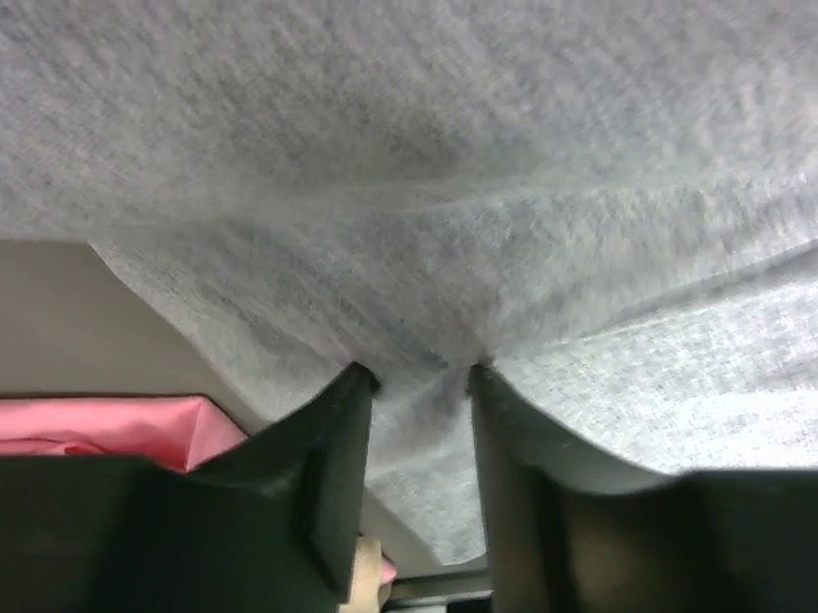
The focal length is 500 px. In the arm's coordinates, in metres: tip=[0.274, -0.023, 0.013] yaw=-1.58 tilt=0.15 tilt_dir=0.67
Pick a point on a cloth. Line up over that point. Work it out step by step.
Cloth: at (560, 190)
Going straight down, the gripper lands at: (419, 366)
Gap right in the image ≈ 0.032 m
Gap up in the image ≈ 0.056 m
Image right, in the arm's axes = (cos(yaw), sin(yaw)) = (cos(-1.58), sin(-1.58)) = (-0.009, -1.000)
Image up, in the arm's axes = (-sin(yaw), cos(yaw)) = (1.000, -0.009)
Move = gap right × image right + gap up × image up = 0.032 × (-0.009, -1.000) + 0.056 × (1.000, -0.009) = (0.056, -0.033) m
Goal = tip + move = (0.274, -0.023) + (0.056, -0.033) = (0.330, -0.056) m
Distance to move = √(0.056² + (-0.033)²) = 0.065 m
Already lined up (within 0.02 m)? 0.065 ≥ 0.02, so no
